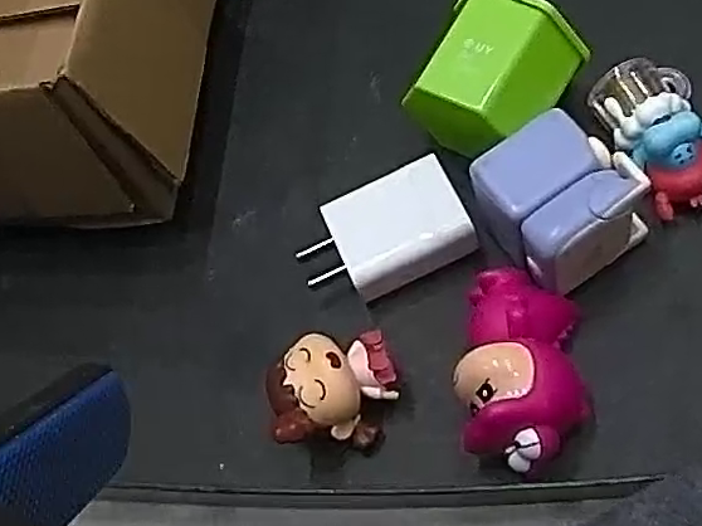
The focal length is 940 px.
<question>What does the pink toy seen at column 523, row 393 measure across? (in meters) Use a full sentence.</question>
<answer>The true width of the pink toy seen at column 523, row 393 is 0.037 m.</answer>
